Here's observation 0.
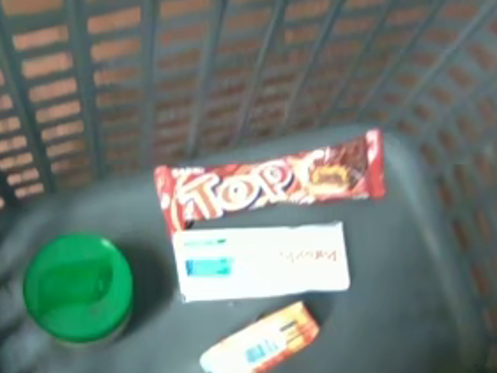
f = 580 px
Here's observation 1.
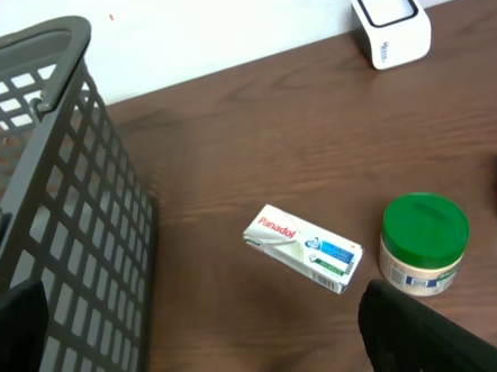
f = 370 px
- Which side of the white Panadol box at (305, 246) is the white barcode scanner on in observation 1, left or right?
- right
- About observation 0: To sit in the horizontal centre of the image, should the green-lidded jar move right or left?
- right
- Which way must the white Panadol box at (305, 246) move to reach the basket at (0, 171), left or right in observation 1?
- left
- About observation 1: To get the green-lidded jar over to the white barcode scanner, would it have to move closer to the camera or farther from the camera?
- farther
